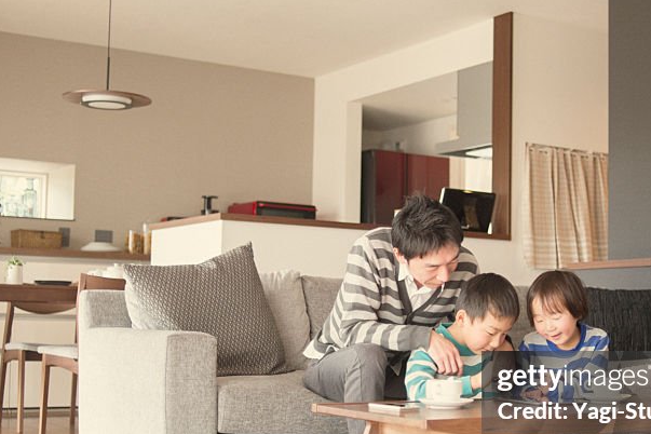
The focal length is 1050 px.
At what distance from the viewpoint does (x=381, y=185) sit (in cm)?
911

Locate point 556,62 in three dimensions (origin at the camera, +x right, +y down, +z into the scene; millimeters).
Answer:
(1589, -1064, 7248)

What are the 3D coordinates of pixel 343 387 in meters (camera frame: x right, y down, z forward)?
(0.05, 0.51, 3.12)

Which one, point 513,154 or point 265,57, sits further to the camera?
point 265,57

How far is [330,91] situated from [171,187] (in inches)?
63.6

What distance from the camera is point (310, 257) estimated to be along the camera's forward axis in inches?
252

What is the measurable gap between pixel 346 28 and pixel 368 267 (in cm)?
458

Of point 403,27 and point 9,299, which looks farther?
point 403,27

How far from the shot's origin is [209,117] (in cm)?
851

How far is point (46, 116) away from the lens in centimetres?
781

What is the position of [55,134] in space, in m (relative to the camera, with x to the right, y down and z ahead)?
(-1.96, -0.60, 7.82)

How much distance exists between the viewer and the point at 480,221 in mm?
7084

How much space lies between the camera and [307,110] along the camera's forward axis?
901cm

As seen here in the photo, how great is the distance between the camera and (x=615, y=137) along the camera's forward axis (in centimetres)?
617

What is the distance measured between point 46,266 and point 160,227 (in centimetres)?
93

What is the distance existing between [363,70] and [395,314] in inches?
217

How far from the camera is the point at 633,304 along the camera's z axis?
4.69 meters

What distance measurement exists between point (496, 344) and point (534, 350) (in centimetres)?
17

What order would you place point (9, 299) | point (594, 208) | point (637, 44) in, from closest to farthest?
point (9, 299), point (637, 44), point (594, 208)

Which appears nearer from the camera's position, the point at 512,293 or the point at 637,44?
the point at 512,293

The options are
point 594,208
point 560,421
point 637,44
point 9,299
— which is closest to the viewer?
point 560,421

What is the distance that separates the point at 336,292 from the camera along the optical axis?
4.06m

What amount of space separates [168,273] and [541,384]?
1.43m
